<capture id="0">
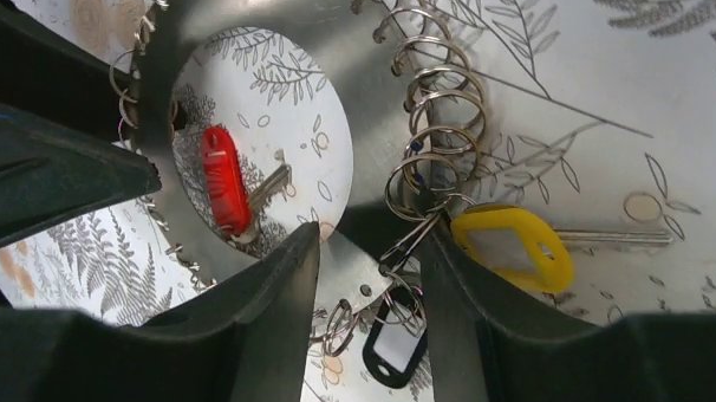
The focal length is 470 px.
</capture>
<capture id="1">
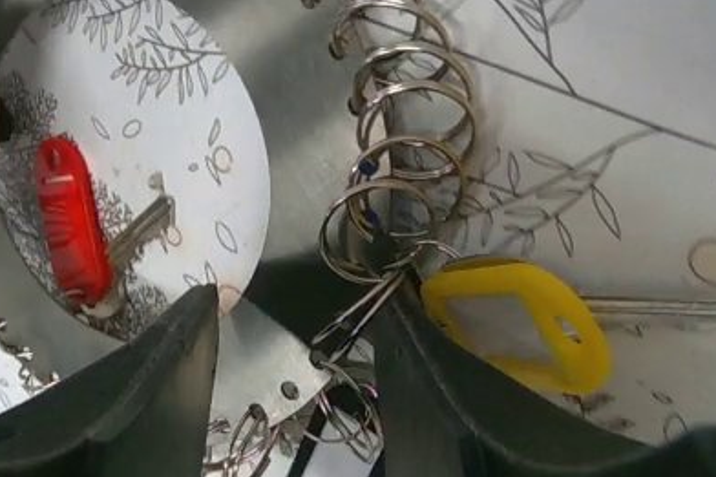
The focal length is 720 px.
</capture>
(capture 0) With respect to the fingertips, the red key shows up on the left side of the frame.
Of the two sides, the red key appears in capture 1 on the left.
